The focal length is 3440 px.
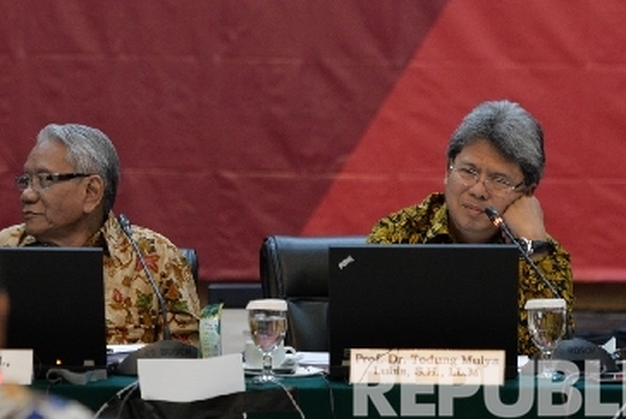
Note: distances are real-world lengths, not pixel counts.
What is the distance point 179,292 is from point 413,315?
1606 mm

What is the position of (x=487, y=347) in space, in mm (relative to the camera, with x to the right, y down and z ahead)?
(289, 229, 5711)

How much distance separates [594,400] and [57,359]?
2.96 ft

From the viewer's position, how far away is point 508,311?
569cm

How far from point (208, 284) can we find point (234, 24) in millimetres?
821

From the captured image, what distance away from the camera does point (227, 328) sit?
20.5ft

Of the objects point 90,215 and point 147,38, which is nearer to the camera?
point 90,215

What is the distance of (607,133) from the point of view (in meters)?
10.1

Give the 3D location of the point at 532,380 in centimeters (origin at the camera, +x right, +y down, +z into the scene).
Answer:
(37, 29, 582)

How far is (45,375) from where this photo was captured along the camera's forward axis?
5.77 m

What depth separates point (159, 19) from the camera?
394 inches

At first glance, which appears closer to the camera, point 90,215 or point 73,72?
point 90,215

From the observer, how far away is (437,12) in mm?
9999

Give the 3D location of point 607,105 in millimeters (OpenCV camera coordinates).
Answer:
(859, -303, 10037)

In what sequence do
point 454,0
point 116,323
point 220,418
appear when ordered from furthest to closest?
point 454,0, point 116,323, point 220,418

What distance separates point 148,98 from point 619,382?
171 inches

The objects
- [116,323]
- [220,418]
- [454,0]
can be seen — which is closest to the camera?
[220,418]

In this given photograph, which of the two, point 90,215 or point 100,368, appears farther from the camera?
point 90,215

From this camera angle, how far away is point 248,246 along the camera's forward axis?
399 inches

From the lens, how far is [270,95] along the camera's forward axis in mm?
10026

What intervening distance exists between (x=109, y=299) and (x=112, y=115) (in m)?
3.00

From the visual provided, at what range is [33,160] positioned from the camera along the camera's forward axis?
23.6 feet

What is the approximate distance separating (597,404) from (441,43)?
438 cm
